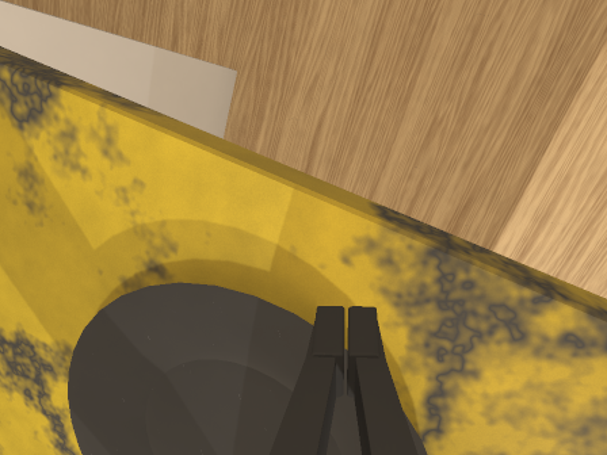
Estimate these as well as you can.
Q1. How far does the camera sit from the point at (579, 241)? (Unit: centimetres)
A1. Roughly 67.9cm from the viewpoint.

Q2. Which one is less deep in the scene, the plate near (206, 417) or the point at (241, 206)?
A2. The point at (241, 206), I think.

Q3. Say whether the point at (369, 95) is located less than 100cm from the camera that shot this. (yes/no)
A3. yes

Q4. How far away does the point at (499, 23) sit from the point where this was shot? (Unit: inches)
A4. That's 25.4in.

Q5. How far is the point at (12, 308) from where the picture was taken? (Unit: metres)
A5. About 0.278m.

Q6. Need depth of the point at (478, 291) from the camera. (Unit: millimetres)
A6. Estimated at 142mm.

